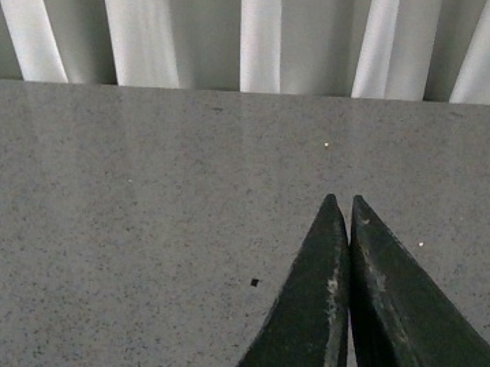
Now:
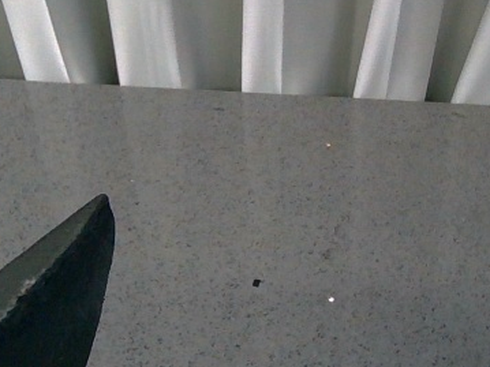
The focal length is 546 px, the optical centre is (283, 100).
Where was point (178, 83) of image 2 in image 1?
[176, 83]
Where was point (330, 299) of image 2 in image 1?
hidden
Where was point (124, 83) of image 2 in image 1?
[123, 83]
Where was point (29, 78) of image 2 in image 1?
[27, 78]
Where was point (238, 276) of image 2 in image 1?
[236, 275]
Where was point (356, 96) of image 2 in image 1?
[355, 95]
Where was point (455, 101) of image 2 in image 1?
[453, 100]
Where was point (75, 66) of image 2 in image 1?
[74, 66]
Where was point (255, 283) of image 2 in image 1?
[254, 282]
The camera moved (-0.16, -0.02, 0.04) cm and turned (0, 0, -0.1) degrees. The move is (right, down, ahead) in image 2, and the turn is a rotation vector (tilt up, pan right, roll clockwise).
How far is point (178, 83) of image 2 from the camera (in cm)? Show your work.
In image 1: (176, 83)
Lens distortion: small
Without the rotation = (176, 83) rotated by (0, 0, 0.1) degrees = (176, 83)
Shift in x = 176 − 178 = -2 px, too small to triangulate
Estimated depth ≈ 65.3 cm
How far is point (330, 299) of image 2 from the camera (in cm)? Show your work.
In image 1: hidden, so can't triangulate
Estimated depth ≈ 40.3 cm
